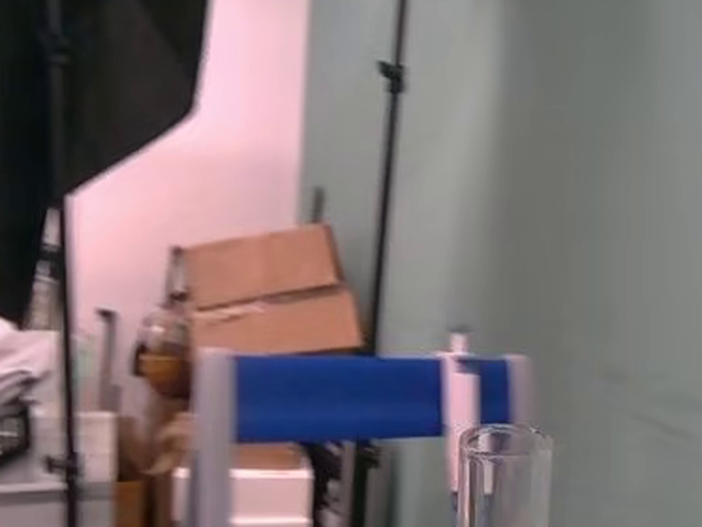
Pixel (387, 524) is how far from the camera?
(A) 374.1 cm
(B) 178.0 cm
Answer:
(B) 178.0 cm
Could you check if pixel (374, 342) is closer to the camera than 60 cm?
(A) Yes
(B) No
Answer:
(B) No
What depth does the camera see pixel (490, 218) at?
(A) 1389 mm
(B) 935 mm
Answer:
(A) 1389 mm
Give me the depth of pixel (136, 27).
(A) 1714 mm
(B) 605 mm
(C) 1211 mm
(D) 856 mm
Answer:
(C) 1211 mm
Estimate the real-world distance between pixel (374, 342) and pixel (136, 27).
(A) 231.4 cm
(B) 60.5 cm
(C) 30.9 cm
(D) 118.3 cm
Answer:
(B) 60.5 cm
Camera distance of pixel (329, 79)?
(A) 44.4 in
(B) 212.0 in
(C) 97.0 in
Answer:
(C) 97.0 in
